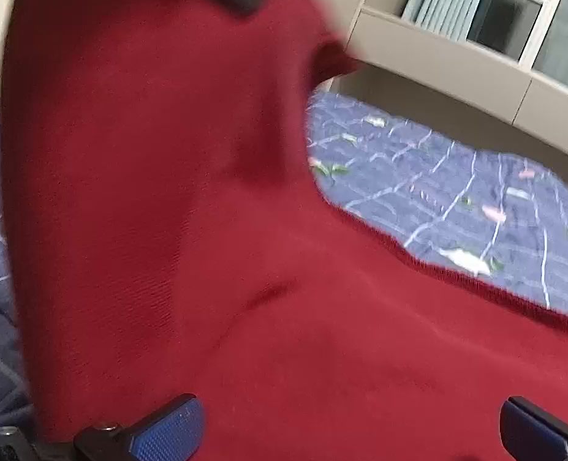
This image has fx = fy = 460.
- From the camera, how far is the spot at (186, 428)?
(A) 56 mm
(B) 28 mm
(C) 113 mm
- C
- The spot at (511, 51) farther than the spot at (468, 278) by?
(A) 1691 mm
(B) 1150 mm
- A
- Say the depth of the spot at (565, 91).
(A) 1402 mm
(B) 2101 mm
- A
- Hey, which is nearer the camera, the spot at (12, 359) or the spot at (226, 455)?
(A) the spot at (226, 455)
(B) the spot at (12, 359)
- A
